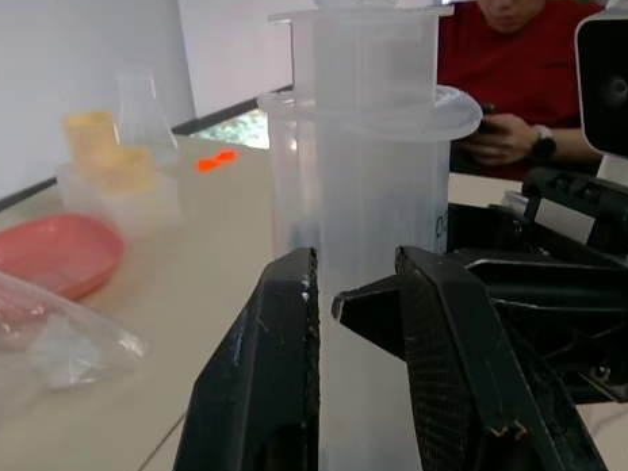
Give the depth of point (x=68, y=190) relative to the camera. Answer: ~56.8 cm
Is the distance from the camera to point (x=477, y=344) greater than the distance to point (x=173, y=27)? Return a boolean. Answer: False
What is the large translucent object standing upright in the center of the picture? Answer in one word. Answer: Syringe
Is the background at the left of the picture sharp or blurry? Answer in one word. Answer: Blurry
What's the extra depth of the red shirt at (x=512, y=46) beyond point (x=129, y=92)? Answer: ~38.9 cm
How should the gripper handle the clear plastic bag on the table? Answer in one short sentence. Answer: Pinch a loose fold of the bag gently and lift it slowly so it doesn't slip or tear.
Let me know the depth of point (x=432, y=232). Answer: ~13.0 cm
